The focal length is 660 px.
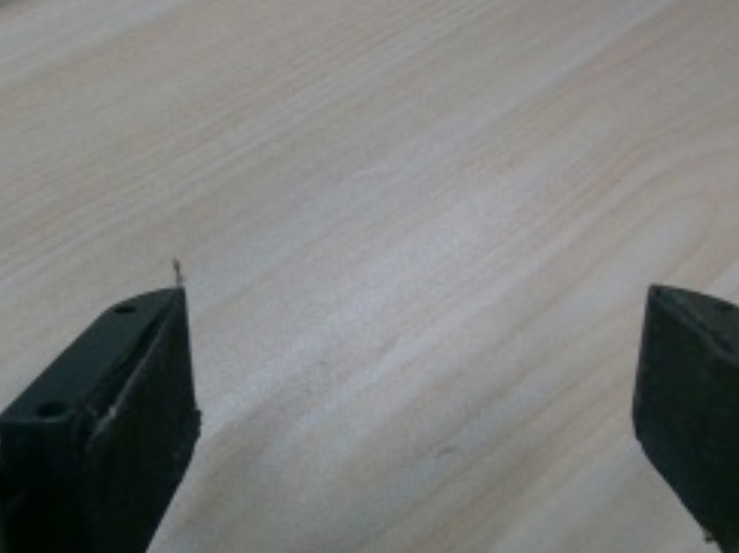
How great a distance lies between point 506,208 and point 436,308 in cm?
3.1

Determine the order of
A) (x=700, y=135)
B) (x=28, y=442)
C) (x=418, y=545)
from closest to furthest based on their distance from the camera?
(x=28, y=442) < (x=418, y=545) < (x=700, y=135)

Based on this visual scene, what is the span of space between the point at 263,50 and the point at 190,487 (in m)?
0.109

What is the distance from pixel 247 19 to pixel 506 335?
107 mm

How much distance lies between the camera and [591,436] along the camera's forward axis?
4.93 inches

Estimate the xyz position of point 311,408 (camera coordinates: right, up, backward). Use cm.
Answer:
(-1.1, -2.5, -12.4)

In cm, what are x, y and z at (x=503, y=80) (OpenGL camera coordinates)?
(3.4, 5.0, -16.9)

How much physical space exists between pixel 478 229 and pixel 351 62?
0.188ft

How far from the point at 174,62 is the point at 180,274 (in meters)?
0.061

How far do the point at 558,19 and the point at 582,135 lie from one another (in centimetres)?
4.1

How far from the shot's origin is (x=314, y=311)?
13.4 centimetres

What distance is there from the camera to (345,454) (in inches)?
4.75

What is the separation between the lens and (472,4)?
18.2cm

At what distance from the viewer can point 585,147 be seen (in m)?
0.160

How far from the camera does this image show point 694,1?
189 millimetres

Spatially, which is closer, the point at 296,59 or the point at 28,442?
the point at 28,442

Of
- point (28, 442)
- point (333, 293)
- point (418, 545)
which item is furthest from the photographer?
point (333, 293)

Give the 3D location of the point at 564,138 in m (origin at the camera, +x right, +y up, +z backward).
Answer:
(0.047, 0.034, -0.161)

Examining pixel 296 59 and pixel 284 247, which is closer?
pixel 284 247

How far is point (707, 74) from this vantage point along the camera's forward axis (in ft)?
0.574

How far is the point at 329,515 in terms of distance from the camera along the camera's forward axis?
0.115 meters

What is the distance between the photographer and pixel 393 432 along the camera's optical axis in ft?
0.404
